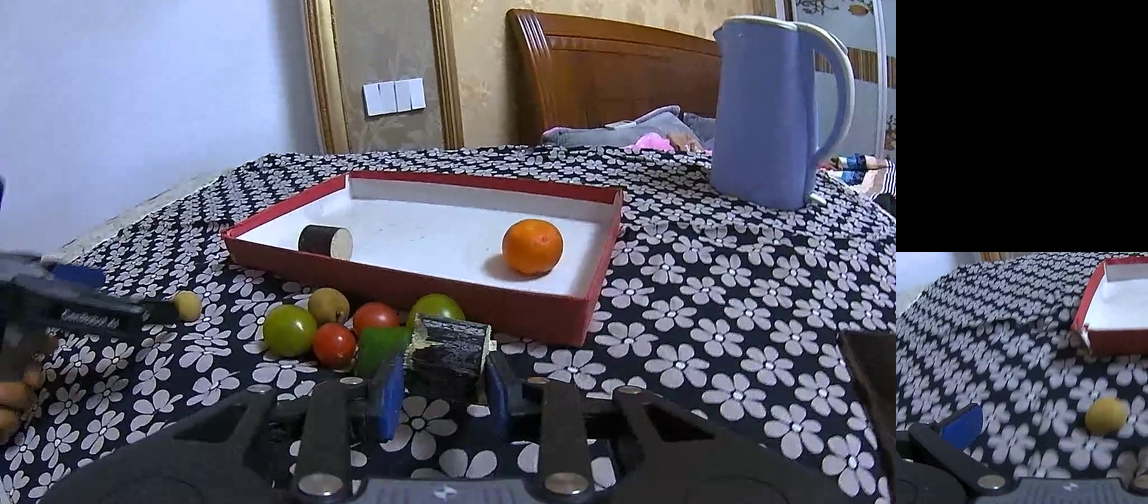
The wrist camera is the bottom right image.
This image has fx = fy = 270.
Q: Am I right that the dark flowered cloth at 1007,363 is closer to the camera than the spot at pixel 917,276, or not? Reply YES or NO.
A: YES
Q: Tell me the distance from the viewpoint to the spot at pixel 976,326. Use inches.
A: Approximately 14.3 in
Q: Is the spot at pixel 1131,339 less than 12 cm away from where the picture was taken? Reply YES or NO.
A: NO
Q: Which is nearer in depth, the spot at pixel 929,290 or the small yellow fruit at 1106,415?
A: The small yellow fruit at 1106,415
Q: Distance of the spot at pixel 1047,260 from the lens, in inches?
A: Approximately 22.1 in
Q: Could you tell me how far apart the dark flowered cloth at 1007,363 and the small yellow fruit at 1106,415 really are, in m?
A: Approximately 0.137 m
